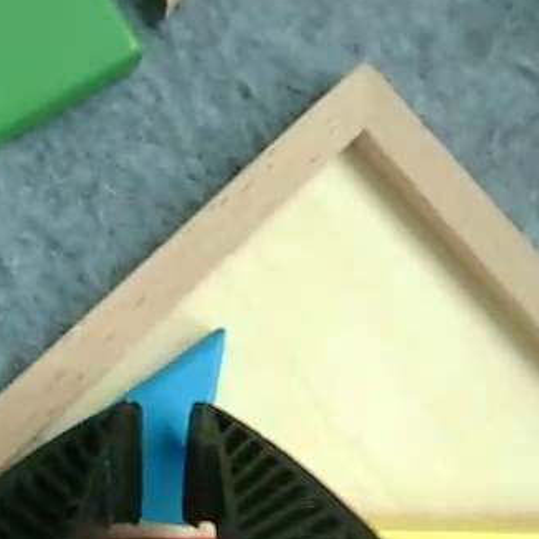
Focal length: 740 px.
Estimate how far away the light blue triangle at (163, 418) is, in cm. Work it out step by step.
Real span ~ 2.8 cm
Opposite edges: (140, 518), (179, 356)
Apparent span = sqrt((179 - 140)**2 + (518 - 356)**2) = 167 px
Distance = focal length * real span / apparent span = 740 * 2.8 / 167 = 12.4 cm
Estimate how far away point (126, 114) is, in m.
0.140
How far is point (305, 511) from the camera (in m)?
0.098
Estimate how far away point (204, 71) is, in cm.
14.3
